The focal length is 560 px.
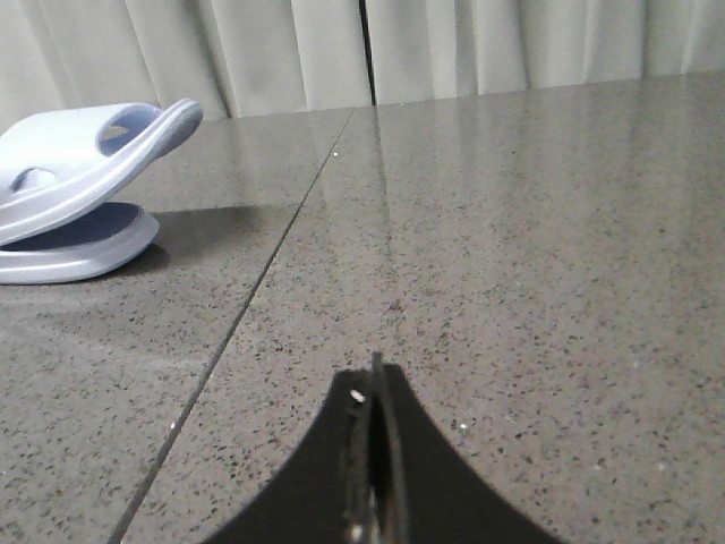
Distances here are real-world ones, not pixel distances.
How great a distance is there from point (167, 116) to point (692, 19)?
60.2 cm

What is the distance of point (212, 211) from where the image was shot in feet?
1.472

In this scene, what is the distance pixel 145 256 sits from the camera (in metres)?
0.387

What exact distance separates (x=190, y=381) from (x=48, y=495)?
0.070 meters

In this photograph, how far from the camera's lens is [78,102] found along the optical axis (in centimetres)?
76.7

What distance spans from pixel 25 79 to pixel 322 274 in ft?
2.190

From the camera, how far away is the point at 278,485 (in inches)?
2.91

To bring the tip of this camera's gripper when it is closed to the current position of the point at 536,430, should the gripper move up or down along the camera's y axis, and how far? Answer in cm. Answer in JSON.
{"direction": "down", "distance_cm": 3.1}

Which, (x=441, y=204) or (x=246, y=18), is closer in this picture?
(x=441, y=204)

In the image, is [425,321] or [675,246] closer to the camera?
[425,321]

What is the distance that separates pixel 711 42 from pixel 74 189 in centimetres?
68.1

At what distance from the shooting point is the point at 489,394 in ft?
0.746

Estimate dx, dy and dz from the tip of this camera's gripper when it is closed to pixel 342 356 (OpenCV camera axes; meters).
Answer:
(-0.011, 0.014, 0.145)

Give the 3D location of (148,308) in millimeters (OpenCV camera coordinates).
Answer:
(-121, 29, 324)

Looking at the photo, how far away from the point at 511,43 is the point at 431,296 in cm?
48.0

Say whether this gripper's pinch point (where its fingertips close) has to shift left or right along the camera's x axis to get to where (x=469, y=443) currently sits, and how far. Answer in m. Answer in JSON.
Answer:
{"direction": "right", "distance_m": 0.038}

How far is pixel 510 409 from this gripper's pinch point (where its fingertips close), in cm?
12.0

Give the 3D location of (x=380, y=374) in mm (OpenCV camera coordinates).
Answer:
(4, 22, 109)

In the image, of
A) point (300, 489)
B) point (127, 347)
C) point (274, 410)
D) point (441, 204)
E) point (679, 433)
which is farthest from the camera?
point (441, 204)

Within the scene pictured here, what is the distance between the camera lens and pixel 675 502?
0.175 m

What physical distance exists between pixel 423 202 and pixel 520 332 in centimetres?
17.2

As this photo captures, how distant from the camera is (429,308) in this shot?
0.943 ft

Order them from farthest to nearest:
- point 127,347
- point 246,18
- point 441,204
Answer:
1. point 246,18
2. point 441,204
3. point 127,347

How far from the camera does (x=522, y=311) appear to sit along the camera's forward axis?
275mm

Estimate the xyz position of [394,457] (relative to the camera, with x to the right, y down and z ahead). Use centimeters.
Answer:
(0.5, 2.8, 8.0)

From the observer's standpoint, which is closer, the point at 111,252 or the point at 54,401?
the point at 54,401

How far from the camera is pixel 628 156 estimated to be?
443mm
